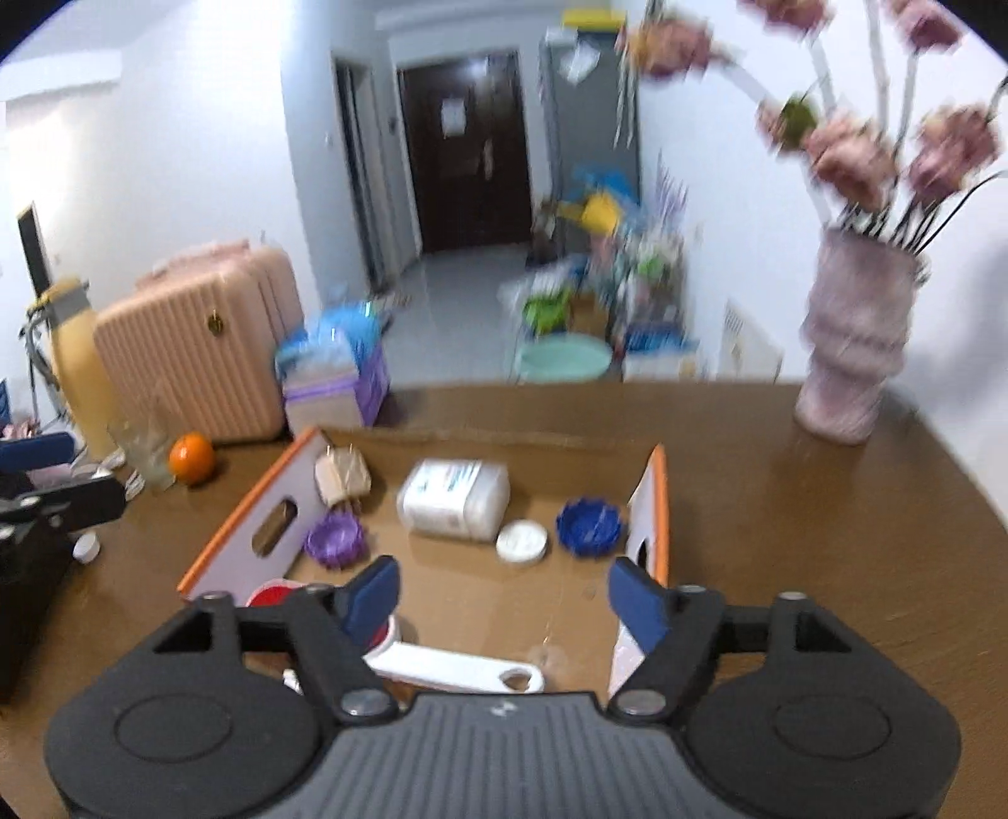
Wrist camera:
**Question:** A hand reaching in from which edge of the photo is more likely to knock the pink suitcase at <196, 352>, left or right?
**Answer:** left

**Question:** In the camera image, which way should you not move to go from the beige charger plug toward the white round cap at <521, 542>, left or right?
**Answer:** left

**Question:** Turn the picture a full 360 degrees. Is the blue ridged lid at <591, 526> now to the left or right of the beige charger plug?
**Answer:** right

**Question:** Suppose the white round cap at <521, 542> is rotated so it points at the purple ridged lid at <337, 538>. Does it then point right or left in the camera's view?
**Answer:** left

